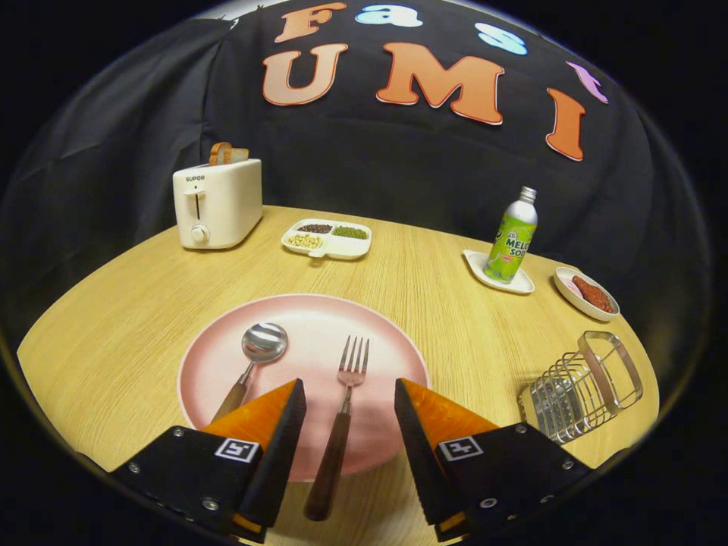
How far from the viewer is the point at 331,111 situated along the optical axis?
562 mm

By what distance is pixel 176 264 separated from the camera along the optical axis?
32.4cm

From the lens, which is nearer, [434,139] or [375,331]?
[375,331]

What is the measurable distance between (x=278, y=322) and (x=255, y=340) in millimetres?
42

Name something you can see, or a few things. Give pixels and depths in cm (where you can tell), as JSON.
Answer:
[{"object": "wire cutlery holder", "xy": [579, 387]}, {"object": "round wooden tabletop", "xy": [109, 356]}, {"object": "spoon", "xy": [252, 356], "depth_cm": 18.8}, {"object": "pink plate", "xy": [314, 318], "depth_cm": 25.3}]

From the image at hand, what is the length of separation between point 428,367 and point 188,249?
44.2cm

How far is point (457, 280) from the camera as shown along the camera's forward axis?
395mm

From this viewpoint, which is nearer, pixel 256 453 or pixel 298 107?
pixel 256 453

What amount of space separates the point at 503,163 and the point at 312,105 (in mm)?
572

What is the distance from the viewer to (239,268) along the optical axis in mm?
342

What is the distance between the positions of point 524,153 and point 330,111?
56.6 cm

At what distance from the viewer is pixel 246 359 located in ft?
0.62

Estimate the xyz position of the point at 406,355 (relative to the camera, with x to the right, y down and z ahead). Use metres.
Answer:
(0.039, 0.083, 0.207)

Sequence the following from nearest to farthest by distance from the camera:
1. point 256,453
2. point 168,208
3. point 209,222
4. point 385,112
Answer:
point 256,453, point 209,222, point 385,112, point 168,208

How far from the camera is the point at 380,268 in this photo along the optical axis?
0.40 meters

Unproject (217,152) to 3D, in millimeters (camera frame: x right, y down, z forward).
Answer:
(-263, -259, 346)

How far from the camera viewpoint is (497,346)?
256 millimetres

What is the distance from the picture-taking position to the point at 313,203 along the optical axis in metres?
0.73
